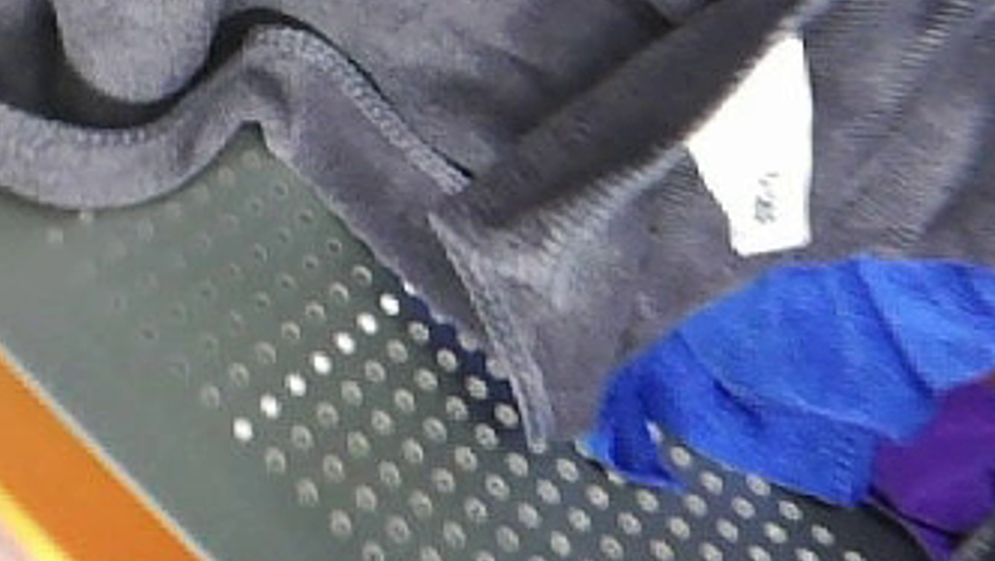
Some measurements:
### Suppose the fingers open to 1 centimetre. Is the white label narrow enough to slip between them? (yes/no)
No

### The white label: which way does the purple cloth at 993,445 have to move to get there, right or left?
left

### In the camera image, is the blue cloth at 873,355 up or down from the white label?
down

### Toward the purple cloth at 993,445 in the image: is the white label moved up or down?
down

